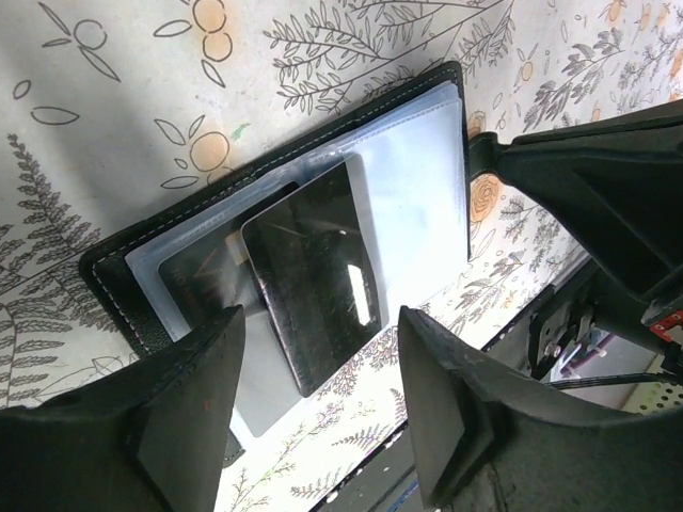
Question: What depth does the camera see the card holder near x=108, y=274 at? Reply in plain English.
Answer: It's 5.0 inches away.

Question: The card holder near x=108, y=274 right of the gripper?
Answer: No.

